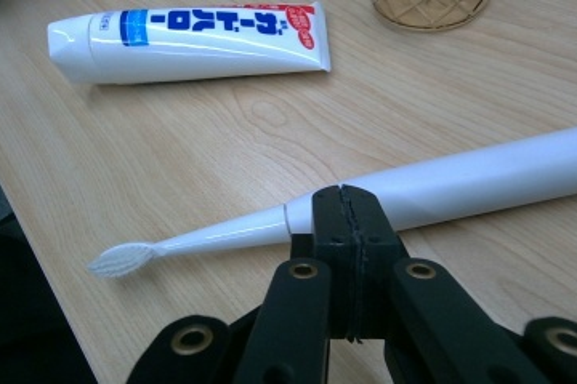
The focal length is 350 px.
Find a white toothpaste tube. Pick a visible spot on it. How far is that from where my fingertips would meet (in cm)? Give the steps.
Where the fingertips would meet: pixel (339, 212), depth ≈ 11.2 cm
White toothpaste tube: pixel (173, 44), depth ≈ 18.6 cm
Forward = object depth - fingertip depth = 18.6 - 11.2 = 7.4 cm
Right of the fingertips ≈ -8.3 cm
Down from the fingertips ≈ -8.6 cm
Distance = sqrt(forward^2 + right^2 + down^2) = sqrt(7.4^2 + (-8.3)^2 + (-8.6)^2) = 14.1 cm
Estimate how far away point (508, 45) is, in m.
0.185
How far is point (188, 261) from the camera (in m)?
0.151
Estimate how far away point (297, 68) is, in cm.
18.7
